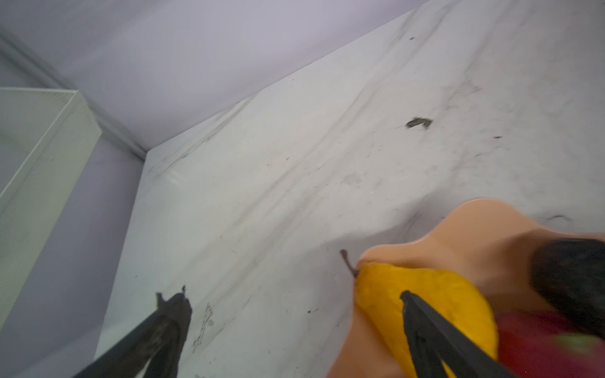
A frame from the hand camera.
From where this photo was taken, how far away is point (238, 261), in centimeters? 28.4 centimeters
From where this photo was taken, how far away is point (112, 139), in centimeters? 49.1 centimeters
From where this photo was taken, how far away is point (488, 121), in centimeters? 26.1 centimeters
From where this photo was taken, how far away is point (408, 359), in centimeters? 12.7 centimeters
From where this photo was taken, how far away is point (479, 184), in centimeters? 22.8 centimeters
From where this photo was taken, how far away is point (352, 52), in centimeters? 43.8 centimeters
